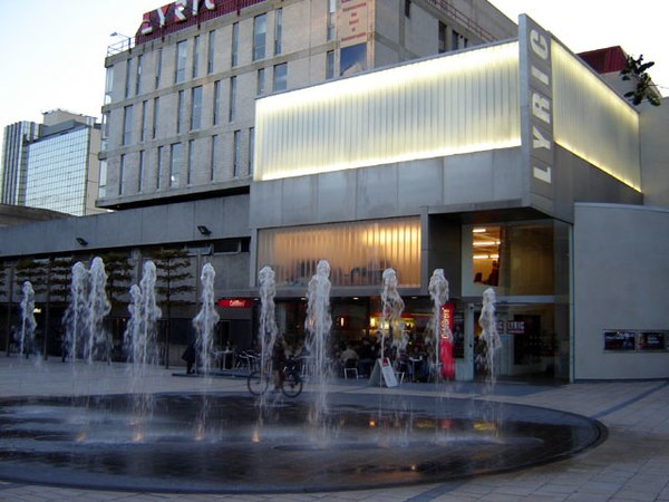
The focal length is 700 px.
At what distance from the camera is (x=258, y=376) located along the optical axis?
2475 cm

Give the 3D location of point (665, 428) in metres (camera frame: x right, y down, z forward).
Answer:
(6.69, 3.60, 14.12)

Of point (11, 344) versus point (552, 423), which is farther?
point (11, 344)

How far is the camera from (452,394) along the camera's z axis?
2145cm

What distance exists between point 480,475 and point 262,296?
69.3 feet

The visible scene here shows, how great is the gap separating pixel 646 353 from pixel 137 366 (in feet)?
78.1

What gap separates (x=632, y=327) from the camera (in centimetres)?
2634

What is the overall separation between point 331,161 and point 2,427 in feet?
61.4

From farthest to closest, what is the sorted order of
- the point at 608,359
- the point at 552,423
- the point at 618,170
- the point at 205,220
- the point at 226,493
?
the point at 205,220 > the point at 618,170 > the point at 608,359 > the point at 552,423 > the point at 226,493

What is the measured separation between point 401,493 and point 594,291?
1994 cm

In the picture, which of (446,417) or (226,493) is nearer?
(226,493)

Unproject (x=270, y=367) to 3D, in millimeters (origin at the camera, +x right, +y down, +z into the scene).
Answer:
(-2165, 3934, 23562)

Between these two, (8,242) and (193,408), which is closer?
(193,408)

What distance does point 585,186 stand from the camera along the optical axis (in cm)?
2802

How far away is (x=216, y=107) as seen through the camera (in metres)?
44.4

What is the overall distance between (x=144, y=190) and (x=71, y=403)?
102 feet

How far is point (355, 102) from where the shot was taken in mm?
29094

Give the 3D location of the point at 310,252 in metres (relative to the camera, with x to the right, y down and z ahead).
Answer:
(-1.01, 0.07, 29.30)

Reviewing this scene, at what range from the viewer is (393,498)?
8.05m

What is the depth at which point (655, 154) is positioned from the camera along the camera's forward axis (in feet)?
111

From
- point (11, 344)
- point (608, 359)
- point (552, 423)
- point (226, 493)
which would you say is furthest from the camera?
point (11, 344)

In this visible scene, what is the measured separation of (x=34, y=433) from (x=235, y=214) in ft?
79.0

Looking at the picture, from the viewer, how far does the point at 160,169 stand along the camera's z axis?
153 ft
